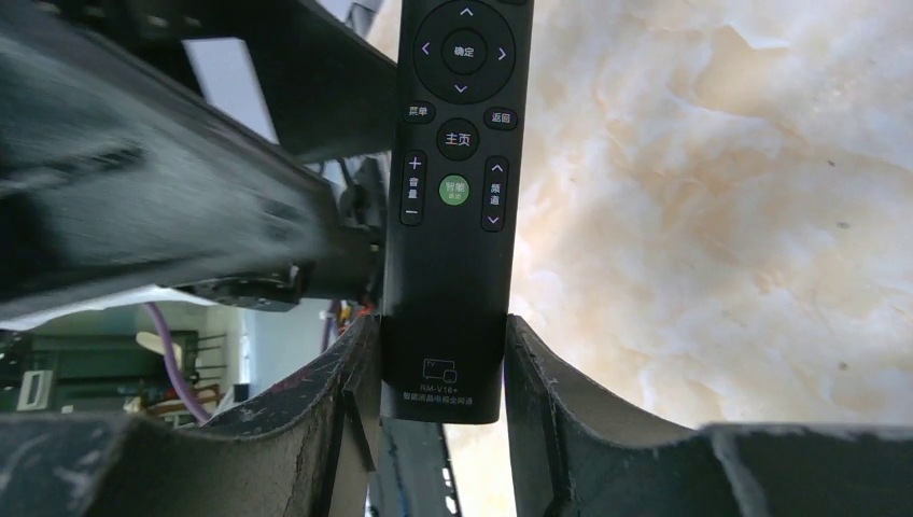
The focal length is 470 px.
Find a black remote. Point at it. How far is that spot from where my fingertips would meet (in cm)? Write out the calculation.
Where the fingertips would meet: at (444, 326), depth ≈ 14.9 cm
Black remote: at (452, 215), depth ≈ 13.7 cm
Ahead = object depth - fingertip depth = 13.7 - 14.9 = -1.2 cm
Right of the fingertips ≈ 0.3 cm
Down from the fingertips ≈ -3.4 cm
Distance = √(ahead² + right² + down²) = √((-1.2)² + 0.3² + (-3.4)²) = 3.6 cm
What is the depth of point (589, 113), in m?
0.231
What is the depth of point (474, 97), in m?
0.134
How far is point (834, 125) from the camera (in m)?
0.147
